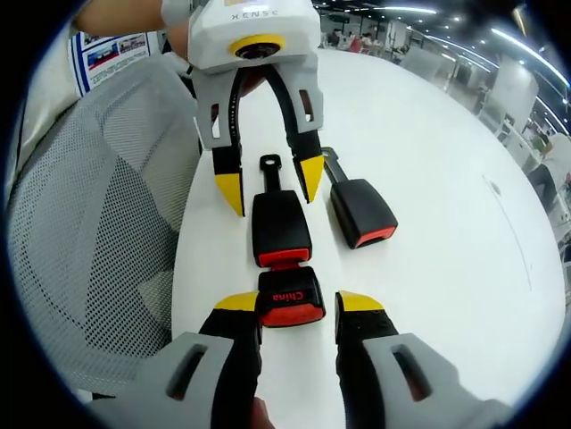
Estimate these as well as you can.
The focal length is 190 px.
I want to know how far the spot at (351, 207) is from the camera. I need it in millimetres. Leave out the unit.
180

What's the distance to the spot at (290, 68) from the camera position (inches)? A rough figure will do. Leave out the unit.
4

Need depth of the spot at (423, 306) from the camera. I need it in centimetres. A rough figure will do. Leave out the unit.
15

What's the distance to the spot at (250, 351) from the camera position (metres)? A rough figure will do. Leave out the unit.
0.06

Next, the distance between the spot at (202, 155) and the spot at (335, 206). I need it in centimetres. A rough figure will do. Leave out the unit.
23

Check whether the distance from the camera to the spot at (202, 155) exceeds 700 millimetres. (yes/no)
No

